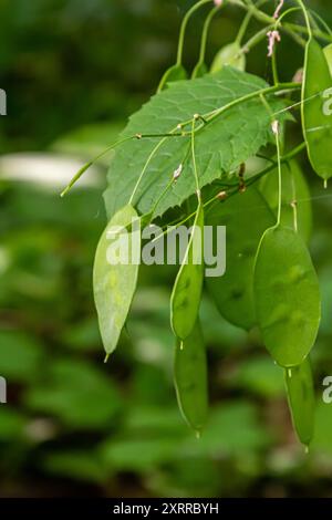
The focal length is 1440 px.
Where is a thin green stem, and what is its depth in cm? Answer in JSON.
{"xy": [279, 174], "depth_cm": 50.6}
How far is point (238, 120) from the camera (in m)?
0.539
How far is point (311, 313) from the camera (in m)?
0.498
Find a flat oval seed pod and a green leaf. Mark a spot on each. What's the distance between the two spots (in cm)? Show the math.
Flat oval seed pod: pixel (116, 274), depth ≈ 49.0 cm
Green leaf: pixel (208, 141), depth ≈ 53.2 cm
Offset in the image plane ≈ 5.9 cm
Depth offset = 53.2 - 49.0 = 4.2 cm
Straight-line distance = √(offset in the image plane² + depth offset²) = √(5.9² + 4.2²) = 7.2 cm
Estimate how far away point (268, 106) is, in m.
0.538
